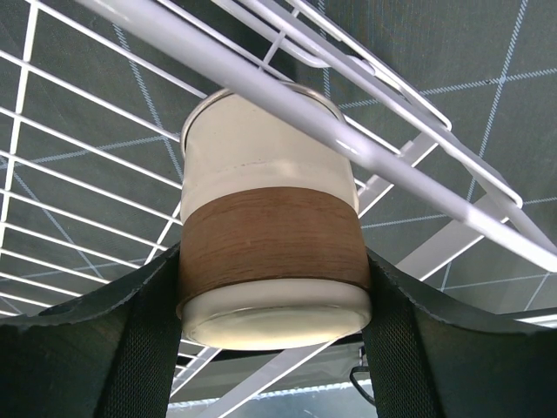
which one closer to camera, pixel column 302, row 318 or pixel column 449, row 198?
pixel column 449, row 198
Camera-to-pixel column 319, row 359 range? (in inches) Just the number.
16.9
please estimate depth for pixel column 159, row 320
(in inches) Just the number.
4.2
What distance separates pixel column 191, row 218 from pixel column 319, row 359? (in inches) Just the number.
14.8
